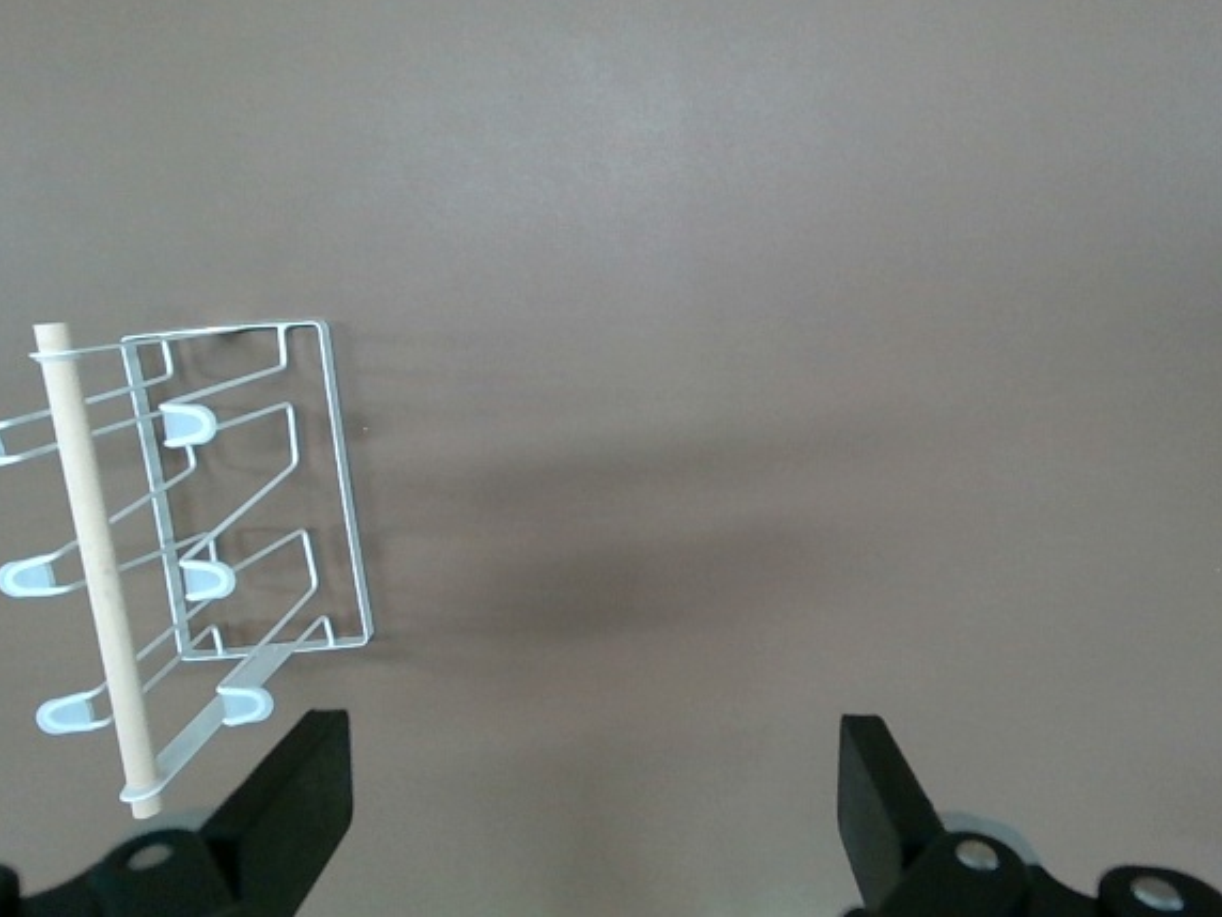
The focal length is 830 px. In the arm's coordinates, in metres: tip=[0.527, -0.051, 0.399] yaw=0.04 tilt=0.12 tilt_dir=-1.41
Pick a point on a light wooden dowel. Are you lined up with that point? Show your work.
Light wooden dowel: pixel (54, 338)
Where the gripper would land: (627, 384)
Offset right in the image ≈ -0.257 m
Offset up in the image ≈ 0.055 m
Image right, in the arm's axes = (cos(yaw), sin(yaw)) = (cos(0.04), sin(0.04)) = (0.999, 0.040)
Image up, in the arm's axes = (-sin(yaw), cos(yaw)) = (-0.040, 0.999)
Move = offset right · image right + offset up · image up = -0.257 · (0.999, 0.040) + 0.055 · (-0.040, 0.999) = (-0.259, 0.045) m
New position = tip + move = (0.527, -0.051) + (-0.259, 0.045) = (0.268, -0.006) m
Length of the move = √((-0.259)² + 0.045²) = 0.263 m
Lined up (within 0.02 m)? 0.263 ≥ 0.02, so no
